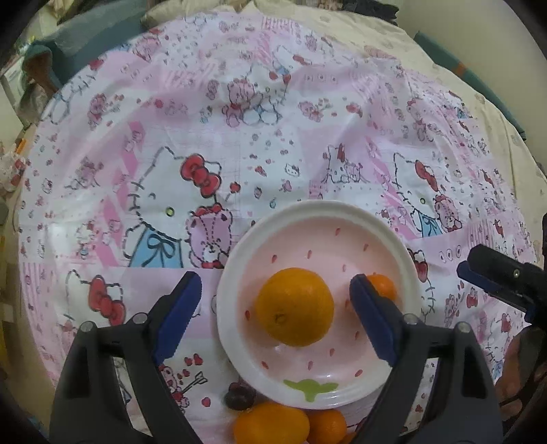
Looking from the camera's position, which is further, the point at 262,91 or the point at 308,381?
the point at 262,91

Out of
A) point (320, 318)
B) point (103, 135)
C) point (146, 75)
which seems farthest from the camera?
point (146, 75)

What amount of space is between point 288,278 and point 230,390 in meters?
0.118

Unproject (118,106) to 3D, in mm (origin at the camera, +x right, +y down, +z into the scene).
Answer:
(-221, -159, 204)

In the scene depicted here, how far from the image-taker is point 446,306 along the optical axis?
0.183 metres

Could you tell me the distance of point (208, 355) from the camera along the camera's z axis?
5.68 inches

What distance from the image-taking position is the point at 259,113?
10.23 inches

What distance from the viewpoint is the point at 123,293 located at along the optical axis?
0.139m

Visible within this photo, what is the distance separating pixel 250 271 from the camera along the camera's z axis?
17.8 centimetres

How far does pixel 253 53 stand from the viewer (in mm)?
282

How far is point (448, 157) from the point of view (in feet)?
0.960

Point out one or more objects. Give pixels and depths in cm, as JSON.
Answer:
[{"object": "smaller orange", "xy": [384, 287], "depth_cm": 16.7}, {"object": "dark grape", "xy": [239, 398], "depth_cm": 12.9}]

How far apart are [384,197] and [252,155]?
17.2 cm

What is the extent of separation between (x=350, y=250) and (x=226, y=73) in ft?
0.922

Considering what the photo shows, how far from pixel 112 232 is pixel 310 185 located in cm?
20.8

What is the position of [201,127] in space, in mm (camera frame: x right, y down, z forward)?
(-91, -113, 231)

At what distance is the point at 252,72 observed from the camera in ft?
0.856

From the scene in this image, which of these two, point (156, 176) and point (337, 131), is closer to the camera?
point (156, 176)
